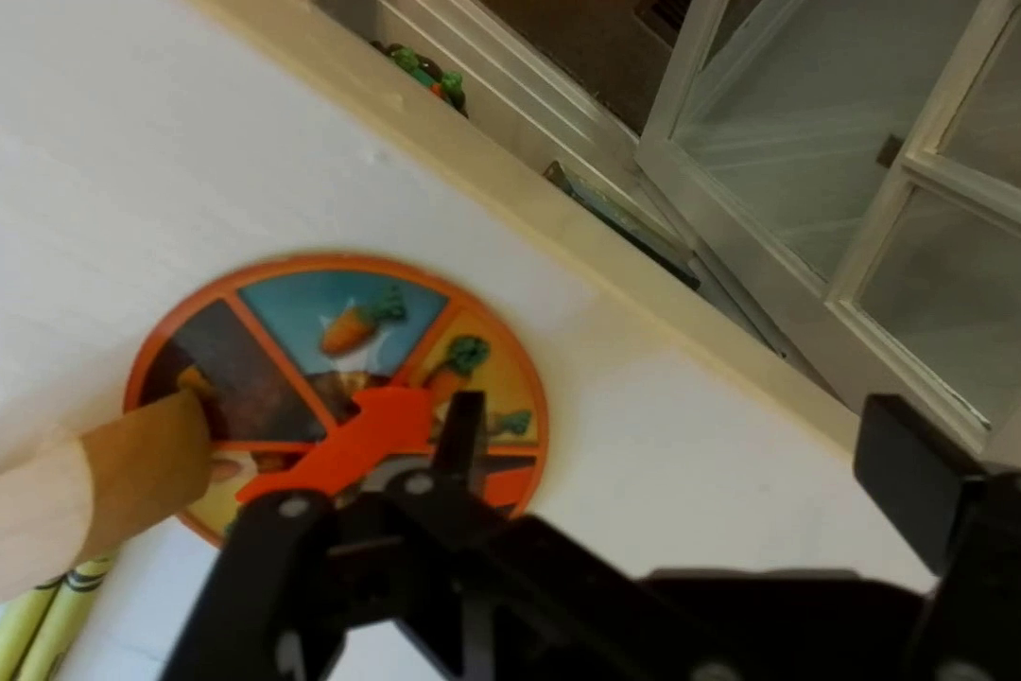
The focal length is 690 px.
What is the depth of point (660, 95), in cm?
104.8
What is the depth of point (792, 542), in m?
0.209
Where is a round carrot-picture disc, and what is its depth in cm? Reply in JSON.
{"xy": [313, 327], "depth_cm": 15.2}
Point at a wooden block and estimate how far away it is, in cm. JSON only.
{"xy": [107, 479], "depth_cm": 13.7}
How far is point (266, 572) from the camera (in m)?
0.093
